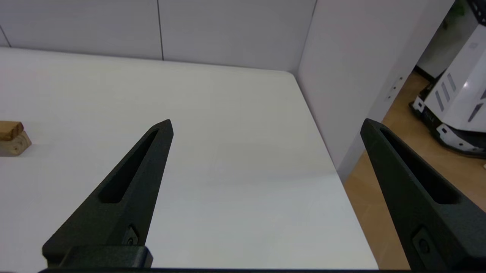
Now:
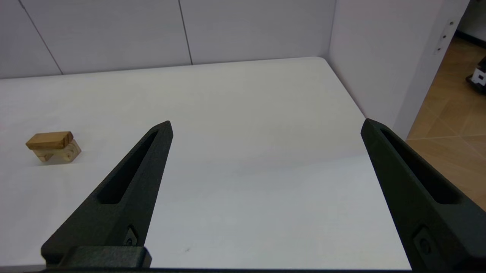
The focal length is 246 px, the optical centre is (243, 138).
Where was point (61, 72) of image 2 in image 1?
[9, 44]
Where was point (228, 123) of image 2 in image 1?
[195, 130]
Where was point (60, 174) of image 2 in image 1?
[3, 168]
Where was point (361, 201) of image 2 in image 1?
[309, 221]
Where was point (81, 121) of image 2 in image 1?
[33, 108]
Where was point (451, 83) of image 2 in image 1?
[397, 105]
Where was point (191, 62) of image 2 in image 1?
[162, 57]
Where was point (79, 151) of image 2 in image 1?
[29, 144]
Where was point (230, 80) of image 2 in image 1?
[201, 84]
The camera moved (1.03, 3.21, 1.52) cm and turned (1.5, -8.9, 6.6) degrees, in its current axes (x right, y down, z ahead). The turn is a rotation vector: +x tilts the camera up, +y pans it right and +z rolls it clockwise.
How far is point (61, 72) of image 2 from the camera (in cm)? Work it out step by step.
Same point in image 1: (9, 44)
Lens distortion: small
Corrected for the turn = (9, 44) rotated by (-1.5, 8.9, -6.6) degrees = (67, 84)
Parallax in y = 84 − 72 = 12 px
Pixels from centre = 84 − 138 = -54 px
Depth = (focal length × move down − pixels from centre × move ahead) / parallax = (246 × 3.21 − (-54) × 1.52) / 12 = (789.66 − (-82.08)) / 12 = 871.74 / 12 = 72.6 cm
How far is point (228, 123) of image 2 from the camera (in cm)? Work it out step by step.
Same point in image 1: (195, 130)
Lens distortion: small
Corrected for the turn = (195, 130) rotated by (-1.5, 8.9, -6.6) degrees = (234, 140)
Parallax in y = 140 − 123 = 17 px
Pixels from centre = 140 − 138 = 2 px
Depth = (focal length × move down − pixels from centre × move ahead) / parallax = (246 × 3.21 − 2 × 1.52) / 17 = (789.66 − 3.04) / 17 = 786.62 / 17 = 46.3 cm
